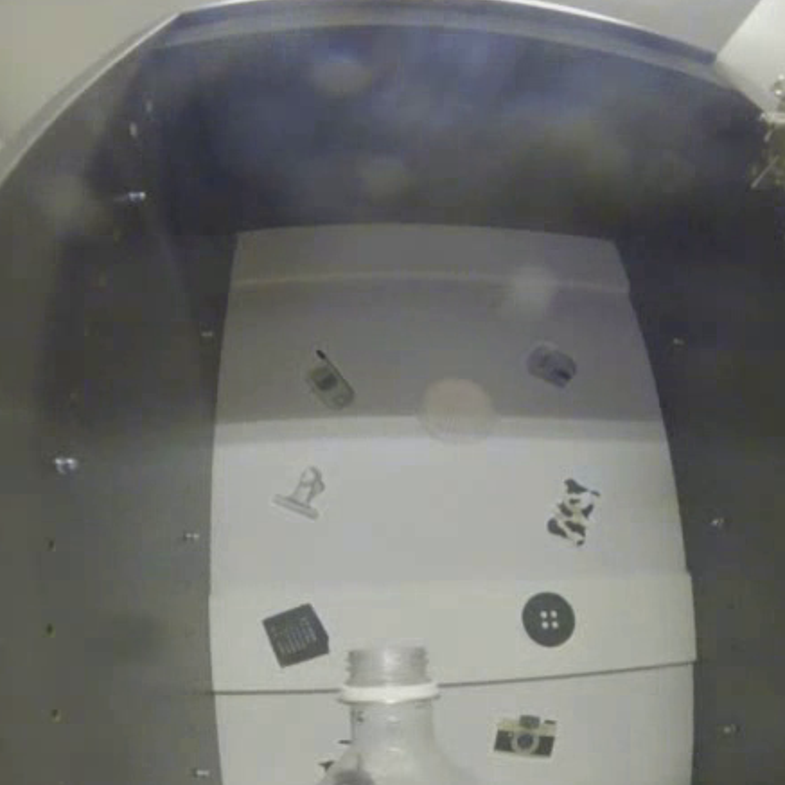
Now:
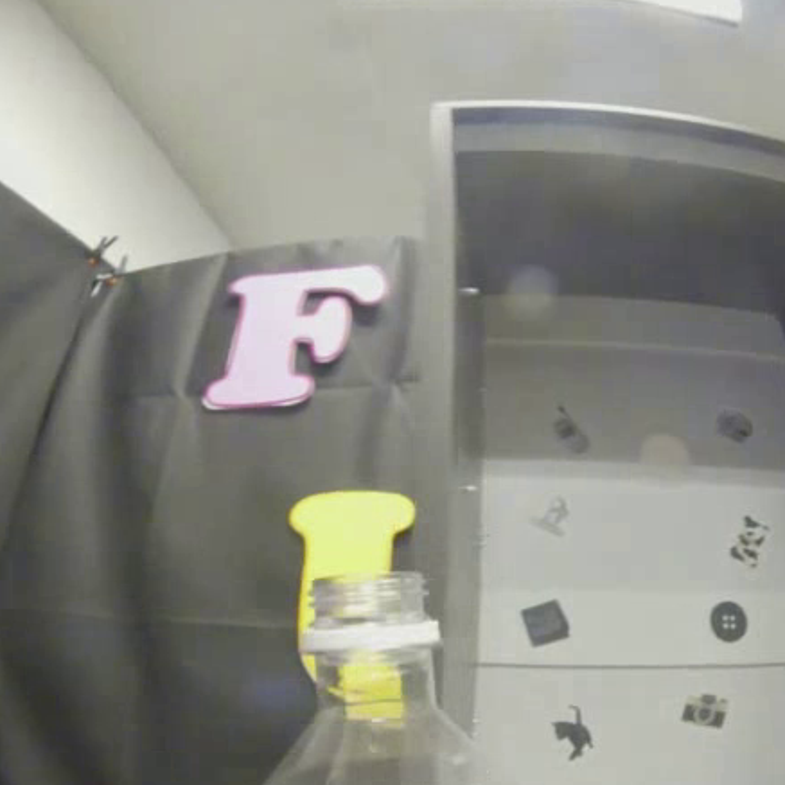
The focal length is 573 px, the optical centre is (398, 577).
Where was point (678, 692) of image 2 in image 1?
[486, 715]
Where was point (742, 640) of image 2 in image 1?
[569, 642]
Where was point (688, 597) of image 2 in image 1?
[492, 589]
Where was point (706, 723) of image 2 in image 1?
[529, 752]
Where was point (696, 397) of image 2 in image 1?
[499, 335]
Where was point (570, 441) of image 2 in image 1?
[330, 394]
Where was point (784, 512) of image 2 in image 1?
[620, 472]
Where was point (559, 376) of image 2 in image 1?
[319, 314]
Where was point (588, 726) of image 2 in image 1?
[368, 769]
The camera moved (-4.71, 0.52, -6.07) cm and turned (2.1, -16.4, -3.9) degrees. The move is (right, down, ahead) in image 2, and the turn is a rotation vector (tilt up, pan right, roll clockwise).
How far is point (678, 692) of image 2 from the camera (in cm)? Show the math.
Match in image 1: (486, 715)
Lens distortion: too large to triangulate
Depth ~ 23.1 cm
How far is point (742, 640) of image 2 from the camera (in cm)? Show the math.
Match in image 1: (569, 642)
Lens distortion: too large to triangulate
Depth ~ 23.1 cm
